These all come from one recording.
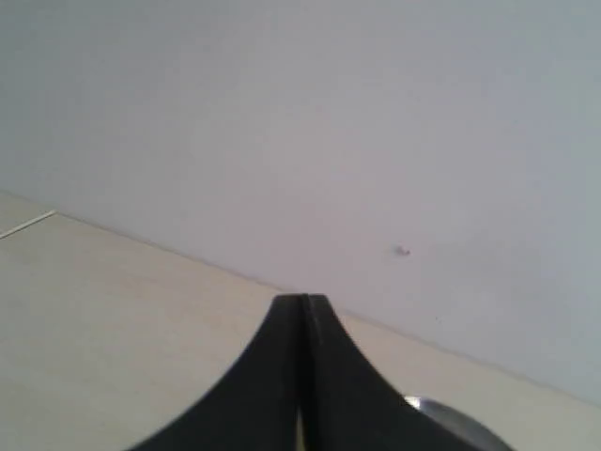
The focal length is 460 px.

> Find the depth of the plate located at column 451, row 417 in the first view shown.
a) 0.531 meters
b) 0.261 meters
a
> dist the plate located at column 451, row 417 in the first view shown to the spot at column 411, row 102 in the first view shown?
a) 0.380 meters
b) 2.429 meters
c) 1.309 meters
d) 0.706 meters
a
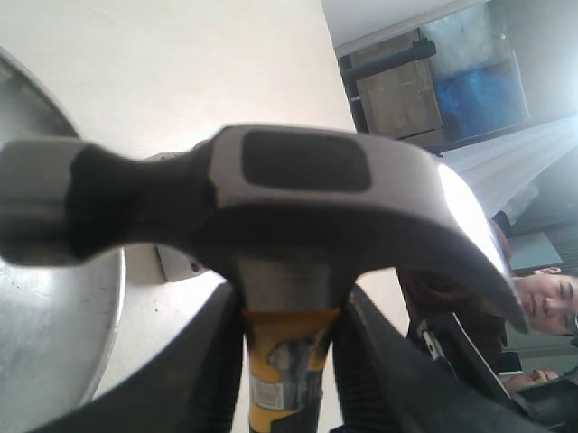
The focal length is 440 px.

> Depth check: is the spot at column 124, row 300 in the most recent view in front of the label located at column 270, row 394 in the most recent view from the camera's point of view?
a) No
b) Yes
a
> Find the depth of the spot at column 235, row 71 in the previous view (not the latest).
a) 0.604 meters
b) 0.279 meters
a
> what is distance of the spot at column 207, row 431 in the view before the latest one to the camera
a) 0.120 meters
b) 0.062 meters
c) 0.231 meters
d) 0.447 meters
b
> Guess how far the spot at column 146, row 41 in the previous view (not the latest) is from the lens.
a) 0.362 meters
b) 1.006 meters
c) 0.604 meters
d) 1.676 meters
c
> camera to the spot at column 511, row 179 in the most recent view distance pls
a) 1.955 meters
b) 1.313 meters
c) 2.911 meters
a
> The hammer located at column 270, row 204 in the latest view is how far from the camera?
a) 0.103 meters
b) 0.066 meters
b
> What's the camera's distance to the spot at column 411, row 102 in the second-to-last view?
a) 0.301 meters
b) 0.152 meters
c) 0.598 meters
c
